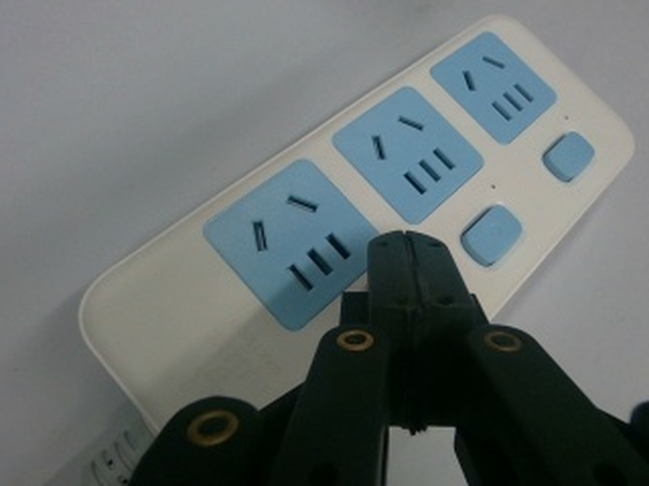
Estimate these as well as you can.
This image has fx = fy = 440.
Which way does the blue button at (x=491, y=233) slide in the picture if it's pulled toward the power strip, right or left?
Left

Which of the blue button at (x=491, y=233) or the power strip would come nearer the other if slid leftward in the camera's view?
The blue button

